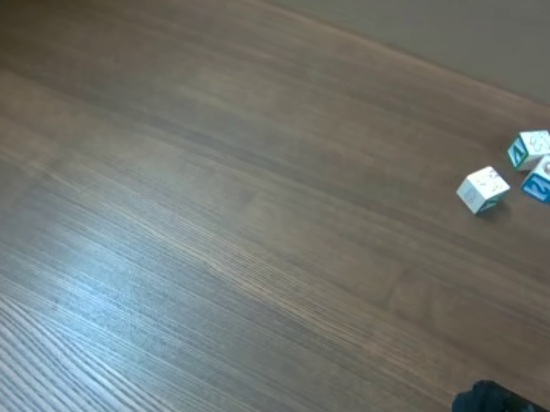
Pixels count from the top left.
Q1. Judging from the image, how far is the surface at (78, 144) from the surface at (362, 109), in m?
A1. 0.326 metres

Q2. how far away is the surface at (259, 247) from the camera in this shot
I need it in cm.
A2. 48.6 centimetres

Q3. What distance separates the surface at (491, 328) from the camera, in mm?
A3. 460 millimetres

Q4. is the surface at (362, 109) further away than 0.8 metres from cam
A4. No

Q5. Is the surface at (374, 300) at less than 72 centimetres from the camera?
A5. Yes

